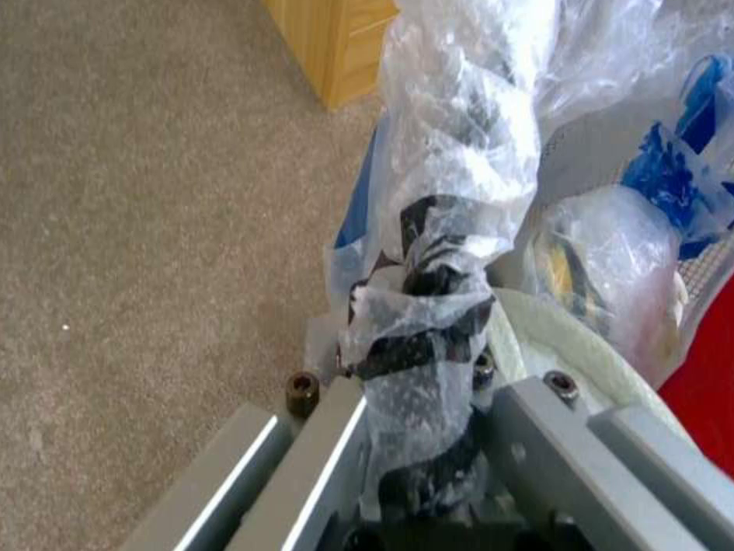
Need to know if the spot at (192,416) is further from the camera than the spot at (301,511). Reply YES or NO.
YES

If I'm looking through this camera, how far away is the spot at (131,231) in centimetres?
41.6 centimetres

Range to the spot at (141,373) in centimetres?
36.9 centimetres

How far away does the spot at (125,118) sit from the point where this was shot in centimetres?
46.2 centimetres

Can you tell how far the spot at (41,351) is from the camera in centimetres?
35.5 centimetres

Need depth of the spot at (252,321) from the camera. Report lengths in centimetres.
41.2 centimetres

